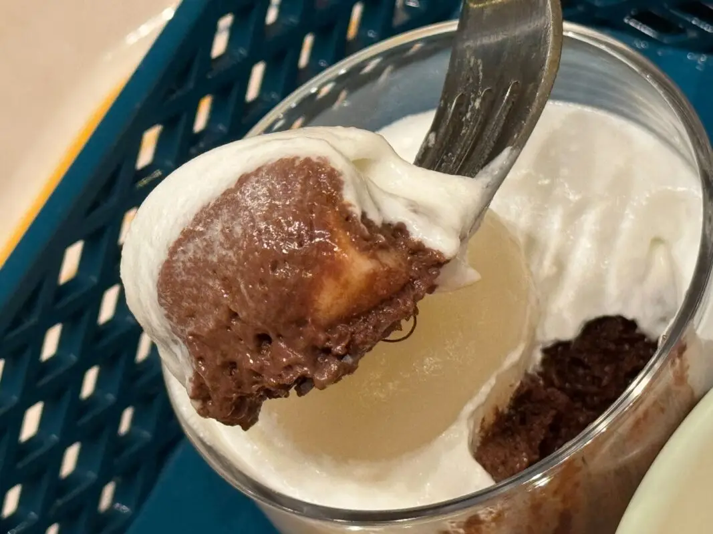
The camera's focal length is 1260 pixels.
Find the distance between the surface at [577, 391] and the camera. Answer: 16.7 cm.
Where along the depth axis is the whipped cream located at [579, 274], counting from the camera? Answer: 17.0 cm.
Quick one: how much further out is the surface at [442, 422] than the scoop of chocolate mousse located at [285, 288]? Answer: 2.4 cm.
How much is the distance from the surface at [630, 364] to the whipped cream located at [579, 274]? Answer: 1.4 cm.
